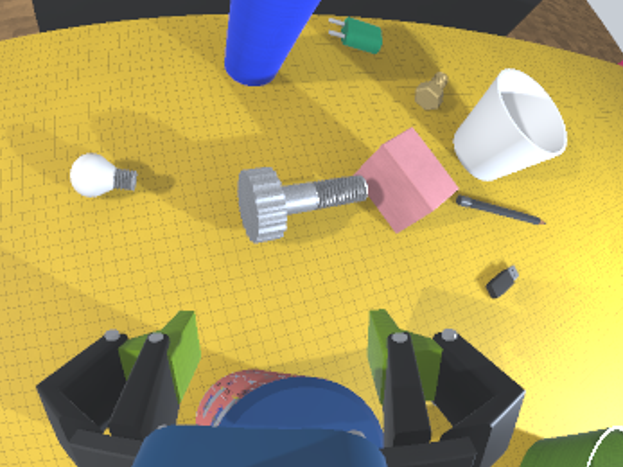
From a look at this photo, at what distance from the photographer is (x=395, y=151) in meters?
0.269

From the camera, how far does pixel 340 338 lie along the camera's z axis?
0.270 metres

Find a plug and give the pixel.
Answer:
[501, 282]

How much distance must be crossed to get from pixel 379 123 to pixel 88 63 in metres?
0.259

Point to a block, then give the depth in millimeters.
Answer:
[406, 180], 269 millimeters

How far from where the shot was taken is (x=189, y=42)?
304 millimetres

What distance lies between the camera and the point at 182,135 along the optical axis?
277 mm

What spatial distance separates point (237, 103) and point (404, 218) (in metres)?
0.160

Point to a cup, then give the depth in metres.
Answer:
(270, 11), 0.224 metres

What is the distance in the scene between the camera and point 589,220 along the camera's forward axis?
0.417 meters

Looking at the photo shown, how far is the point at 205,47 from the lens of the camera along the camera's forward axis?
308 mm

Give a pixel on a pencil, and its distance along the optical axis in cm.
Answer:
(498, 211), 34.8 cm

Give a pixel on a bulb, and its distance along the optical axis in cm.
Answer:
[99,176], 22.4 cm

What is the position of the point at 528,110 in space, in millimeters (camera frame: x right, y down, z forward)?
(217, -119, 339)

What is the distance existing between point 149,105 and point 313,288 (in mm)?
185

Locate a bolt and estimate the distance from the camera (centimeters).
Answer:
[270,202], 23.5 centimeters

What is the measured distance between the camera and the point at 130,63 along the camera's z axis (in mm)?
280

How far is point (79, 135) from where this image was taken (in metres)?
0.250

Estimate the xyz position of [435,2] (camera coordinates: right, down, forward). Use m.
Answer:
(0.297, -0.545, 0.797)

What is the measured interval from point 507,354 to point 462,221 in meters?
0.128
